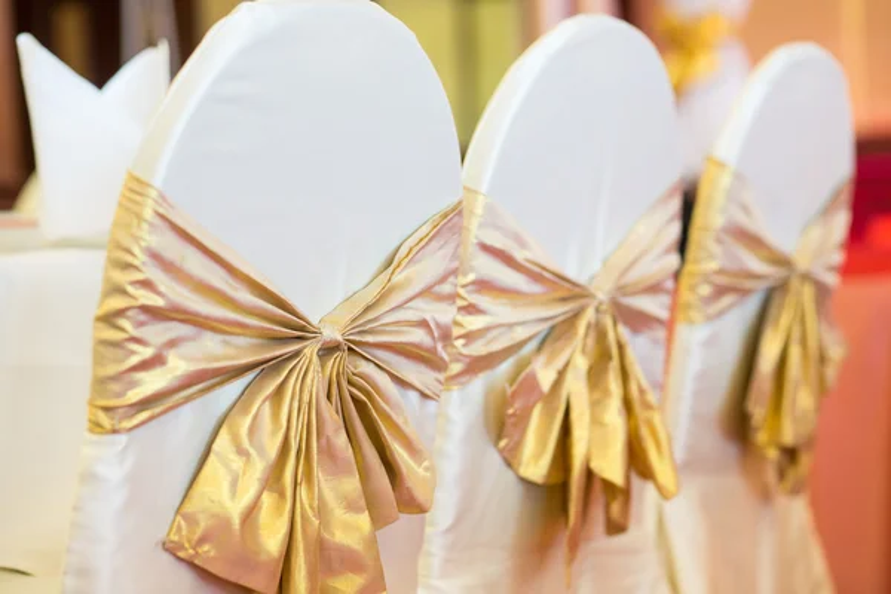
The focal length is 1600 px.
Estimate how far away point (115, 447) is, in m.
1.280
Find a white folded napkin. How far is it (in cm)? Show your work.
Position in the image: (85, 135)
Edge pixels: (64, 241), (143, 51)
Size in pixels = √((143 - 64)² + (241 - 51)²) = 206 px
Real size ≈ 22.0 cm
Distance = focal length · real size / size in pixels = 1600 · 22.0 / 206 = 170.9 cm
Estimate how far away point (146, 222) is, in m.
1.269
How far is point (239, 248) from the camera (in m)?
1.333
